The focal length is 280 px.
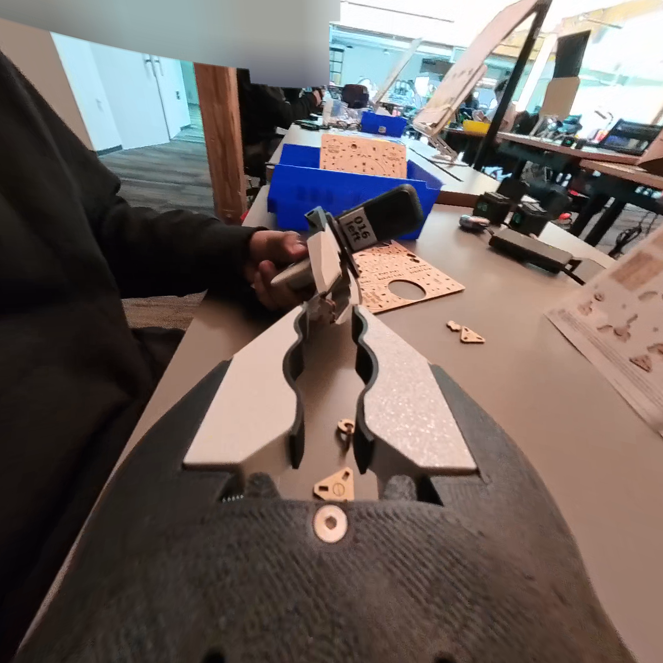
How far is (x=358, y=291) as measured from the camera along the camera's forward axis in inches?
10.16

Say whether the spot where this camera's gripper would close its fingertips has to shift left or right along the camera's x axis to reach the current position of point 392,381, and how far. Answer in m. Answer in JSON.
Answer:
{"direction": "right", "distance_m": 0.019}

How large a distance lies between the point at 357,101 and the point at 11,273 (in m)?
2.684

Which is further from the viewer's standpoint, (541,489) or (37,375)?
(37,375)

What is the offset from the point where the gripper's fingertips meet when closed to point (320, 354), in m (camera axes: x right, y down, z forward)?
(-0.011, 0.038, 0.125)

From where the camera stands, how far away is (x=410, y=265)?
446 millimetres

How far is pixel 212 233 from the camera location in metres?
0.304

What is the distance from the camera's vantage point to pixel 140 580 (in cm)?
4.3

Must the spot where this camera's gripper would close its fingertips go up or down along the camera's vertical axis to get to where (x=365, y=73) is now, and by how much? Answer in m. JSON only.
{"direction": "up", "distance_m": 4.459}

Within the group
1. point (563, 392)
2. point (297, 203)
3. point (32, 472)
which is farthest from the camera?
point (297, 203)

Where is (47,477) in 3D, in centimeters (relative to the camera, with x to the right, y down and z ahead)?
(-17.0, 8.7, 16.6)

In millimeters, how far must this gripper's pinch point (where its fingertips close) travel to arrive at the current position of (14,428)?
204

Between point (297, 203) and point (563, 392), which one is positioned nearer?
point (563, 392)

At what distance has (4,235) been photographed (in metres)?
0.185

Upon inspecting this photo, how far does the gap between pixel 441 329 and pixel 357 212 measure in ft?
0.543

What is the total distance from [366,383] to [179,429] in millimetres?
63

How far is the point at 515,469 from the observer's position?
0.063 metres

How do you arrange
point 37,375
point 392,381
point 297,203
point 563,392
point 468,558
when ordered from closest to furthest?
point 468,558, point 392,381, point 37,375, point 563,392, point 297,203

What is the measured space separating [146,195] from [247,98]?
4.431 feet

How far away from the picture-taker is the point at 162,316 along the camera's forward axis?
1.311 metres

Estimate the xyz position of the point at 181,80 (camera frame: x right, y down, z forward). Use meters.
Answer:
(-2.500, -4.164, 4.624)

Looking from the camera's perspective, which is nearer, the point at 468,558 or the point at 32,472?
the point at 468,558

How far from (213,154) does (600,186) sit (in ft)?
7.888

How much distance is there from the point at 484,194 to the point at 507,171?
3071 millimetres

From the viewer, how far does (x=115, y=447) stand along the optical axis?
19.6 cm

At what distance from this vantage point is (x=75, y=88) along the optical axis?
2795 millimetres

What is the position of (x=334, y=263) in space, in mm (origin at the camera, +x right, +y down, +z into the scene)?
(2, -47, 193)
